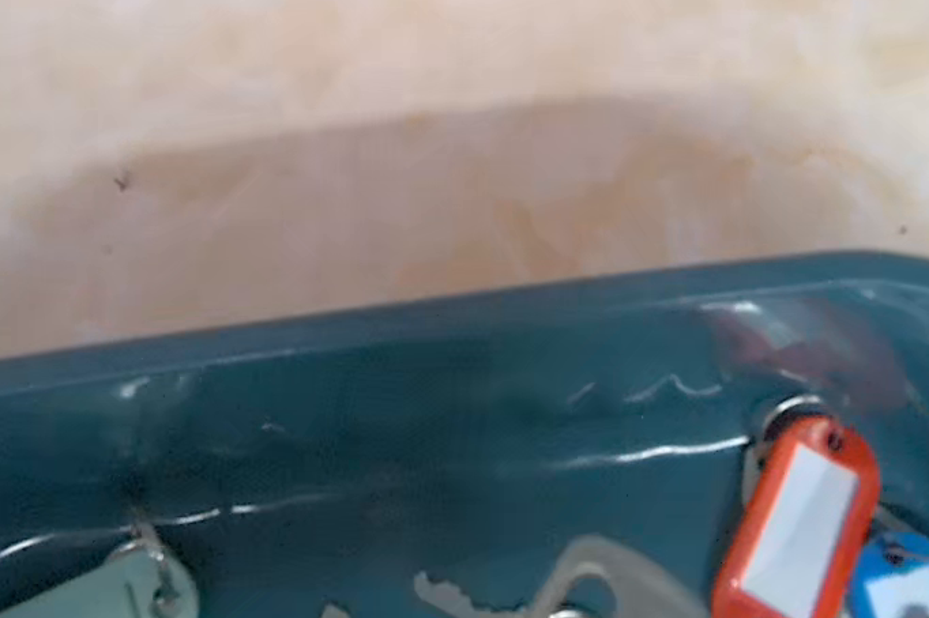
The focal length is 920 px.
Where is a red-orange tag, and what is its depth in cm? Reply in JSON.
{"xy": [785, 575], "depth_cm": 18.0}
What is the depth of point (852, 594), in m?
0.181
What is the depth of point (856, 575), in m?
0.181
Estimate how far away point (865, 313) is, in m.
0.150
